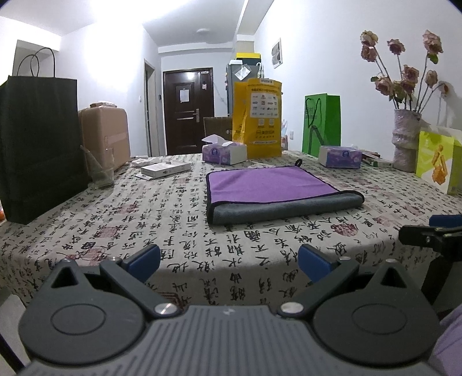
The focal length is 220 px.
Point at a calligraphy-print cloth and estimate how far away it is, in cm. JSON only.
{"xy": [144, 220], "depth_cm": 34.6}
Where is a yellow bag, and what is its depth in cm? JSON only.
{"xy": [257, 119], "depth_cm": 75.4}
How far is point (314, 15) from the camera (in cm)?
122.0
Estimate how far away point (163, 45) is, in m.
3.80
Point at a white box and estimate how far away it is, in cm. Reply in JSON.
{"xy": [165, 169], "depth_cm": 60.5}
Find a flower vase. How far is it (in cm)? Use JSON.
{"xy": [406, 139], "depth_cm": 59.0}
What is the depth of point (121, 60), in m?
2.38
